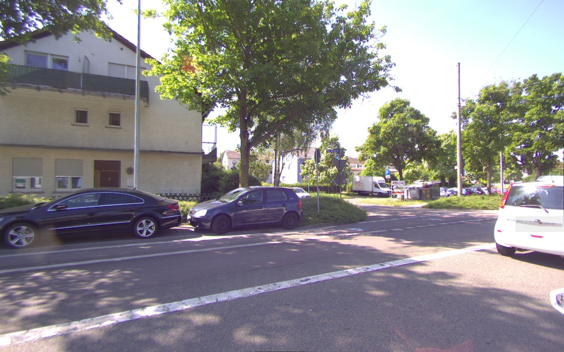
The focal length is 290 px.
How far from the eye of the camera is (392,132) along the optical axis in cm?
2694

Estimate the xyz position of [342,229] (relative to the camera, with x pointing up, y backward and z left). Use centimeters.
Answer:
(-164, -954, -192)

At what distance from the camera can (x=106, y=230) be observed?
7.84m

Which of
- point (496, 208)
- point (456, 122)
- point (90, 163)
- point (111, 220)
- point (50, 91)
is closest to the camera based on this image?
point (496, 208)

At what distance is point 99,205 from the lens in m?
7.76

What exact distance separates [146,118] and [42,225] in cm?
1125

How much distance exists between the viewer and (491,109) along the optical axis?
22822mm

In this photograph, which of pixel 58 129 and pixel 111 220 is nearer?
pixel 111 220

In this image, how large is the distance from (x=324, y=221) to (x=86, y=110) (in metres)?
14.3

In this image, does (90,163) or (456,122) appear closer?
(90,163)

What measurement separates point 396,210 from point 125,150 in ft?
52.3

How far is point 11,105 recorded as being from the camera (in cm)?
1484

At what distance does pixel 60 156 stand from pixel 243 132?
35.0 ft

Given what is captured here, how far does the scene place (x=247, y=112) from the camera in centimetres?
1325

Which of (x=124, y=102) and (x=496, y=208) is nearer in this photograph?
(x=496, y=208)

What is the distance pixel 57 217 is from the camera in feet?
23.9

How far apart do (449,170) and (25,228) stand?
65.9 meters

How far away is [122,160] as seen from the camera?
16750mm

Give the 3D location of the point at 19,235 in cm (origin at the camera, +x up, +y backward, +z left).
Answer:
(-134, -700, 640)

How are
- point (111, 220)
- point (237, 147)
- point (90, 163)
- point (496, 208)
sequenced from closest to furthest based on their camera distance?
point (496, 208), point (111, 220), point (237, 147), point (90, 163)

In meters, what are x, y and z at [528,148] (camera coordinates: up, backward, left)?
(2.78, -28.60, -24.21)

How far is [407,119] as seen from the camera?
26613 millimetres

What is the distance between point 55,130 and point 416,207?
2188cm
